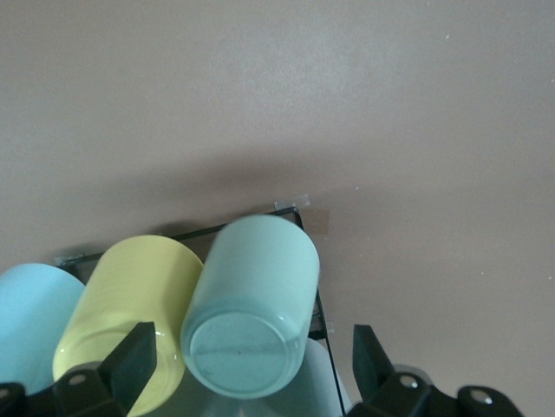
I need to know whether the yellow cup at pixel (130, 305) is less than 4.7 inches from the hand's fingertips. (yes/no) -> yes
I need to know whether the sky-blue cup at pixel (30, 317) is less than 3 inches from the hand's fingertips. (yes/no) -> no
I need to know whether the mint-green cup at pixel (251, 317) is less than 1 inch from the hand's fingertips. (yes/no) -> yes
